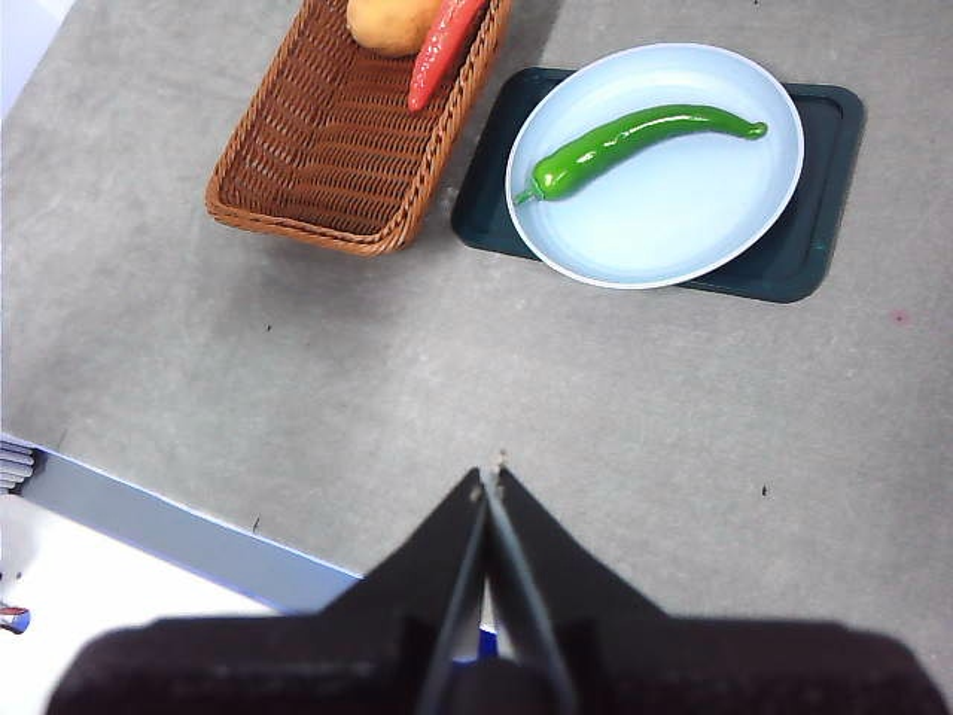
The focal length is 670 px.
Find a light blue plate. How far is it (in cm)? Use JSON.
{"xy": [670, 215], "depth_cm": 46.4}
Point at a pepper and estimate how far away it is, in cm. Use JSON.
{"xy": [593, 152], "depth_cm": 46.9}
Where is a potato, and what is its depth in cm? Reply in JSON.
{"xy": [392, 29], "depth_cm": 53.9}
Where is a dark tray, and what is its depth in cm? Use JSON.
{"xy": [782, 268], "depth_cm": 42.9}
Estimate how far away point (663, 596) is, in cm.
39.0
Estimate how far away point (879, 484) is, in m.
0.374
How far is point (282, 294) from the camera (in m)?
0.557
